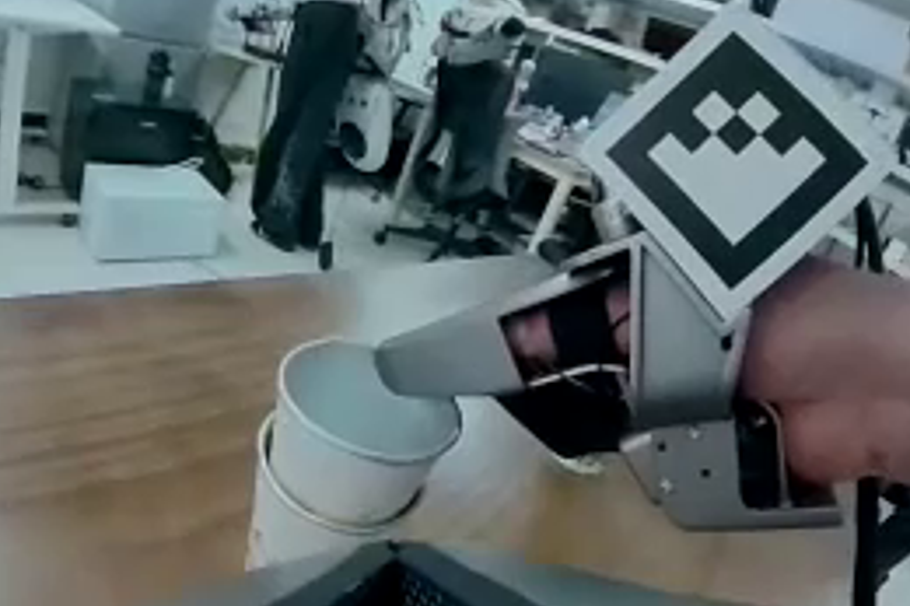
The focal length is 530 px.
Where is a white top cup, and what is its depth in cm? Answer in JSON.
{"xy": [344, 418], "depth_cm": 22.1}
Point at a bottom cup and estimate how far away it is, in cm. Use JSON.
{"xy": [295, 523], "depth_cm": 19.6}
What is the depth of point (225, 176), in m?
2.459
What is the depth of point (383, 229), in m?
2.740
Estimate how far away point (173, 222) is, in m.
1.777
